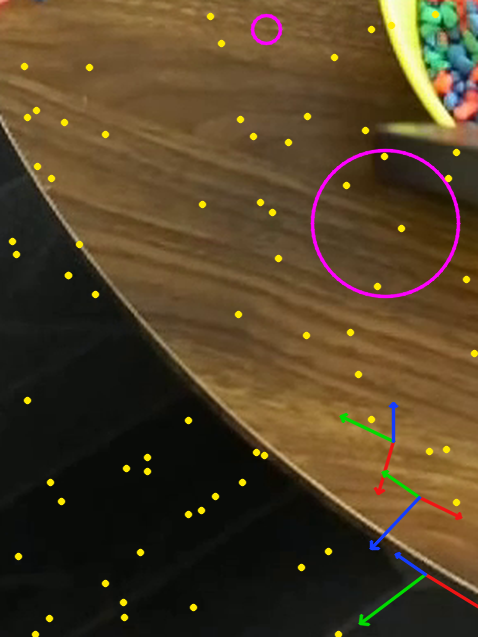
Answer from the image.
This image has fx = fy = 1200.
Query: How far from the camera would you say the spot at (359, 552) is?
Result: 1.38 metres
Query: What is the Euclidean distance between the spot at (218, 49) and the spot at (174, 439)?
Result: 1.02 metres
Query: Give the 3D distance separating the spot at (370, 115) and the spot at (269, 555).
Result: 1.03 metres
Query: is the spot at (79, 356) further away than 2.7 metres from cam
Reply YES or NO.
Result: NO
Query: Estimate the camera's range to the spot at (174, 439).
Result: 1.40 metres
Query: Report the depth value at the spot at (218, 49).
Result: 0.41 metres
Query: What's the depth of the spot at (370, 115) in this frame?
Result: 0.41 metres
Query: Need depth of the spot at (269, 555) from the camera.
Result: 1.38 metres
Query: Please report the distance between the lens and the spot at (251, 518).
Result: 1.39 metres
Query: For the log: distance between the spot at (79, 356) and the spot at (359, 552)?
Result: 0.37 metres
